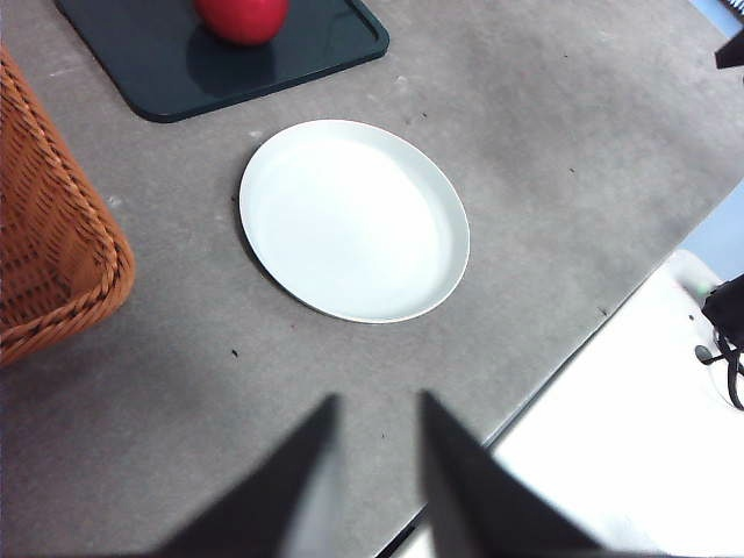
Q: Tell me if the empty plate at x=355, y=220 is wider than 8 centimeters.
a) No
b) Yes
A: b
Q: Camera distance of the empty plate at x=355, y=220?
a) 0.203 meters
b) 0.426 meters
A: b
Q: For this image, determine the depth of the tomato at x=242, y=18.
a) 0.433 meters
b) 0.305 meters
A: a
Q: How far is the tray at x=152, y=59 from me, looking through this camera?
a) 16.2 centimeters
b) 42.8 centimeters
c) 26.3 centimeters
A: b
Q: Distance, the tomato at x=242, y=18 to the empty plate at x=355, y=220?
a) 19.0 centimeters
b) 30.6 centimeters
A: a
